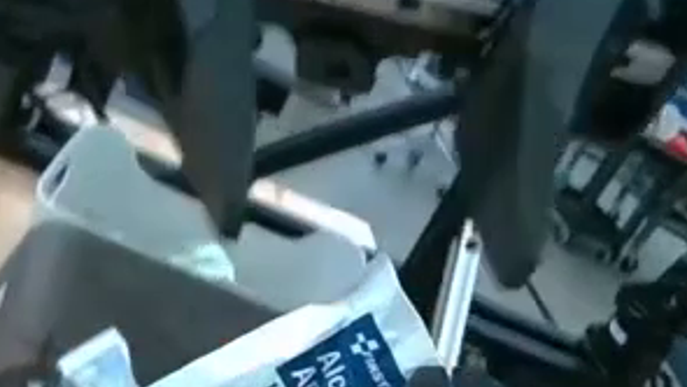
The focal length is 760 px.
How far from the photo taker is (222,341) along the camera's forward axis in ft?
1.291

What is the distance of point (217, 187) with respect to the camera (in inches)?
5.20

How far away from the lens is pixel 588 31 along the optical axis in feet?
0.566

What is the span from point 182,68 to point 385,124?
435mm

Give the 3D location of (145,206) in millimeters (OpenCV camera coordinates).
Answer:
(-127, 9, 492)

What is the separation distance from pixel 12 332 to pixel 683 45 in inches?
12.41

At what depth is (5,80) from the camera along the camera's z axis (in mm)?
555

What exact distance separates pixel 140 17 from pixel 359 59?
62 mm

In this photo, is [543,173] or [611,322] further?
[611,322]

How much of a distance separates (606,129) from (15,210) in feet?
1.321

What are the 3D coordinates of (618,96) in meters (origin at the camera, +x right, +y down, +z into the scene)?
(0.079, -0.027, 0.216)

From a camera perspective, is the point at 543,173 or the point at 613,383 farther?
the point at 613,383

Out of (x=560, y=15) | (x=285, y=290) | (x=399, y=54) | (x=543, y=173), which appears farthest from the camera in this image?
(x=285, y=290)

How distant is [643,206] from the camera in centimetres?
437.5

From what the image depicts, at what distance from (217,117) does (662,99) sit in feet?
0.447

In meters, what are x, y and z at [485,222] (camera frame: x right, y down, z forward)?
(0.031, 0.006, 0.162)

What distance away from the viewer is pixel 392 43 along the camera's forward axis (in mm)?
203

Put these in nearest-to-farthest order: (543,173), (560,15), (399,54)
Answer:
1. (543,173)
2. (560,15)
3. (399,54)

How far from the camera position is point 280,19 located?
0.662ft

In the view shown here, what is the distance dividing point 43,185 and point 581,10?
0.978 feet

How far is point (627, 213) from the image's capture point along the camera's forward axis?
14.517 feet

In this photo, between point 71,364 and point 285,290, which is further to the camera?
point 285,290

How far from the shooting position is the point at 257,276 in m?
0.500
